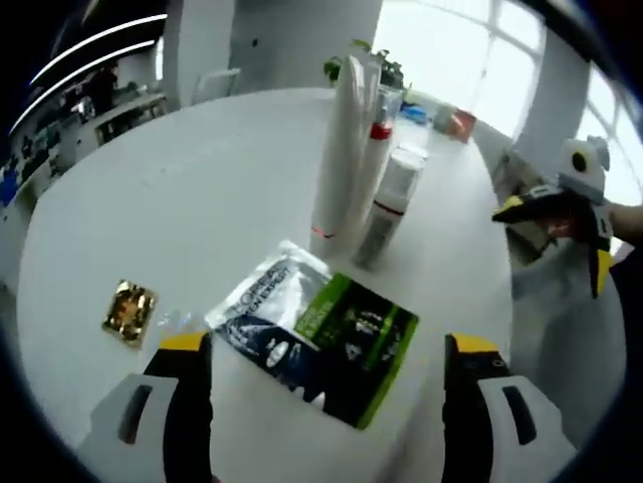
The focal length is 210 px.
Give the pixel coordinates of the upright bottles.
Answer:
(367, 191)

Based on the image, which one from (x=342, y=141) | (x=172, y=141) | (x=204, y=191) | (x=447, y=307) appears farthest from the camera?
(x=172, y=141)

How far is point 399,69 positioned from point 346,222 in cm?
98.8

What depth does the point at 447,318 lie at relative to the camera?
0.193 meters

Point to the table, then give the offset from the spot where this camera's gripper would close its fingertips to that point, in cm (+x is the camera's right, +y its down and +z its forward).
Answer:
(150, 191), offset (-28.4, -13.0, 12.9)

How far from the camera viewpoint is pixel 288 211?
0.872 ft

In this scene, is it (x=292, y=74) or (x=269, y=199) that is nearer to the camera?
(x=269, y=199)

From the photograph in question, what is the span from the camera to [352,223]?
0.673 feet

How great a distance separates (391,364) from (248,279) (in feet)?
0.496

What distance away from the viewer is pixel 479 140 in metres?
1.591

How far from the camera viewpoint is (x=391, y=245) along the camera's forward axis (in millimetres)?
255

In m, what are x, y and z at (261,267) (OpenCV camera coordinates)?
(-0.064, 0.026, 0.203)

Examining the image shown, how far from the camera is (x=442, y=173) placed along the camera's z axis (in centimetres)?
46.2

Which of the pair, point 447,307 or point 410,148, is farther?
point 447,307

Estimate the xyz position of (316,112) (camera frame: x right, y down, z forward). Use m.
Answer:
(-0.033, -0.453, 0.658)

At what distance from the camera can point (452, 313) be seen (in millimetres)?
198

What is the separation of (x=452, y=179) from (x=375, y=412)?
0.517m

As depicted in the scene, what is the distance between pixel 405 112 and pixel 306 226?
3.576 feet

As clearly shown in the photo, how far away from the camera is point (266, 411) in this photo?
0.383 feet
